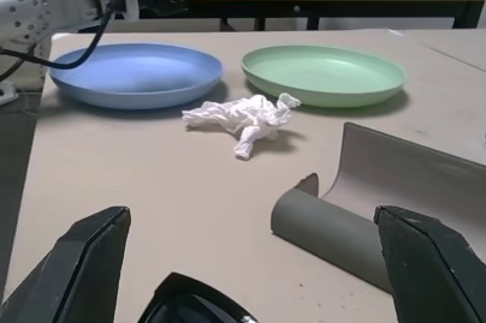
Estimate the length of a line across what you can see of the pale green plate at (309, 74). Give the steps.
Real size ≈ 18.0 cm
Opposite edges: (244, 69), (403, 83)
Apparent size = √((403 - 244)² + (83 - 69)²) = 160 px
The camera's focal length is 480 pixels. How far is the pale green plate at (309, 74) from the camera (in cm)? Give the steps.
Depth = focal length × real size / apparent size = 480 × 18.0 / 160 = 54.0 cm
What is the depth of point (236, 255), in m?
0.279
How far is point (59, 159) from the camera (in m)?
0.368
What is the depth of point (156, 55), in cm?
60.2
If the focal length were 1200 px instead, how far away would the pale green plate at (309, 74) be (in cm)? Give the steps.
Depth = focal length × real size / apparent size = 1200 × 18.0 / 160 = 135.0 cm
